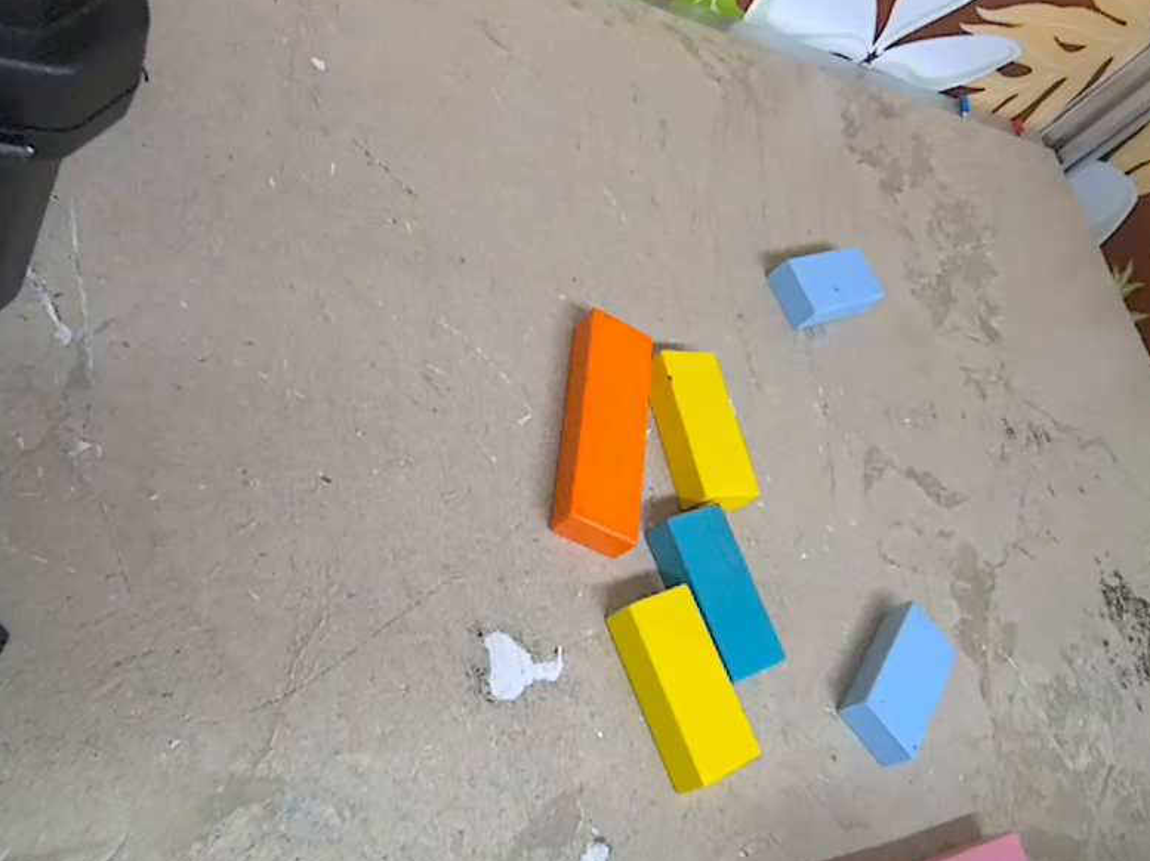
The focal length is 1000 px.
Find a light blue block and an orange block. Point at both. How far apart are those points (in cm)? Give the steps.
Light blue block: pixel (912, 659), depth ≈ 39.9 cm
Orange block: pixel (606, 400), depth ≈ 36.9 cm
Offset in the image plane ≈ 15.7 cm
Depth offset = 39.9 - 36.9 = 3.0 cm
Total distance = √(offset in the image plane² + depth offset²) = √(15.7² + 3.0²) = 16.0 cm
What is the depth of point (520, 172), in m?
0.418
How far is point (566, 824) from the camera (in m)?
0.307
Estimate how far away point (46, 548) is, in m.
0.262
